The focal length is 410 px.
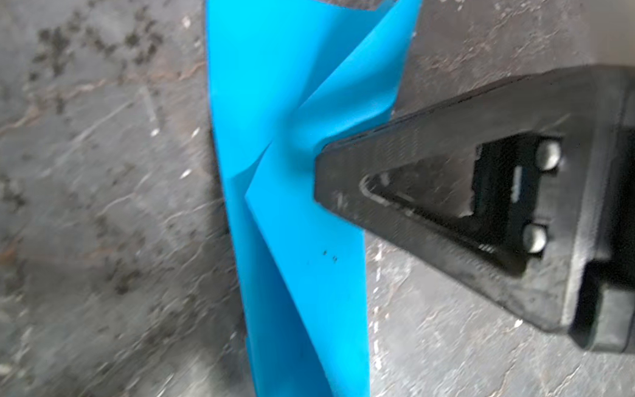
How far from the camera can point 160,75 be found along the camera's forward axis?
0.394ft

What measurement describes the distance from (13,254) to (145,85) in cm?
5.0

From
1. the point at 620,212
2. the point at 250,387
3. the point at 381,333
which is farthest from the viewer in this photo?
the point at 381,333

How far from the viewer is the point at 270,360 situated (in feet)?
0.43

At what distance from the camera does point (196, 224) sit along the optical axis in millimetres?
124

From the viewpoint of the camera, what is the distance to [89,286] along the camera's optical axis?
11.1 centimetres

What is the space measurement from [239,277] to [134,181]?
0.04m

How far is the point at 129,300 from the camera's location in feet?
0.38

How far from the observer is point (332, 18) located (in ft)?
0.48

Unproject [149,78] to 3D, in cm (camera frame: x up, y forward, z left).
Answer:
(3.1, 11.9, 4.6)

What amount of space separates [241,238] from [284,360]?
0.129 ft

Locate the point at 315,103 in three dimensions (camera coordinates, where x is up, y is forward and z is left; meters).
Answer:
(0.030, 0.139, 0.000)

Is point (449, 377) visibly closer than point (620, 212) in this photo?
No

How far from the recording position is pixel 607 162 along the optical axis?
0.304ft

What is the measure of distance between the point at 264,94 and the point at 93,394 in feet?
0.30

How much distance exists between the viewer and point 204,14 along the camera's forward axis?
12.7cm

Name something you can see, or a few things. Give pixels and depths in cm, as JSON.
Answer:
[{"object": "blue paper", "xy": [297, 267], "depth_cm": 13.7}, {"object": "worktop", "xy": [25, 173], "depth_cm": 10.5}]

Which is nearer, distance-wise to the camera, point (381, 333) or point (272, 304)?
point (272, 304)
